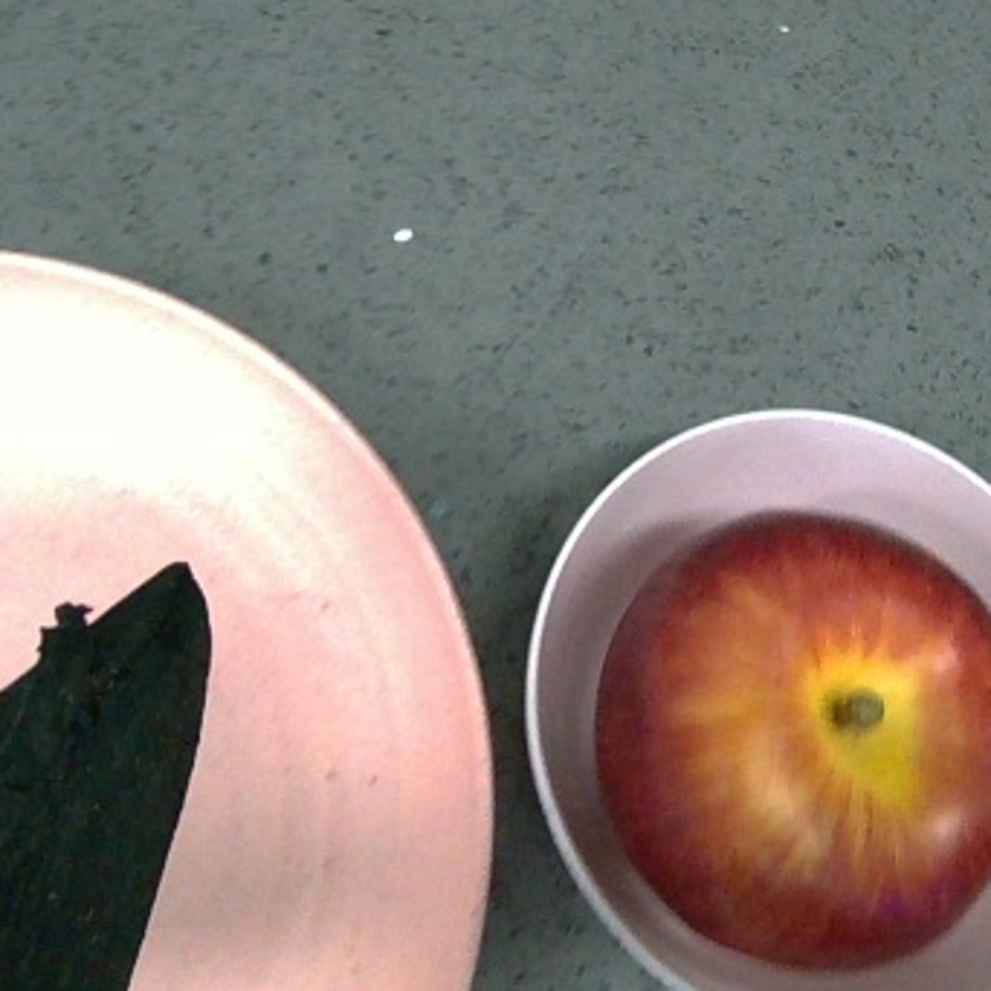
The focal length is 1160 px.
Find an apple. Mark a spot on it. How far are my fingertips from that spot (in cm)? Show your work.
Where the fingertips would meet: at (689, 606), depth ≈ 10.2 cm
Apple: at (815, 740), depth ≈ 19.3 cm
Ahead = object depth - fingertip depth = 19.3 - 10.2 = 9.1 cm
Right of the fingertips ≈ 3.1 cm
Down from the fingertips ≈ 3.9 cm
Total distance = sqrt(ahead^2 + right^2 + down^2) = sqrt(9.1^2 + 3.1^2 + 3.9^2) = 10.4 cm
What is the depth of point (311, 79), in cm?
31.9
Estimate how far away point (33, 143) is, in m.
0.29
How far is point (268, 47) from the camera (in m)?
0.32
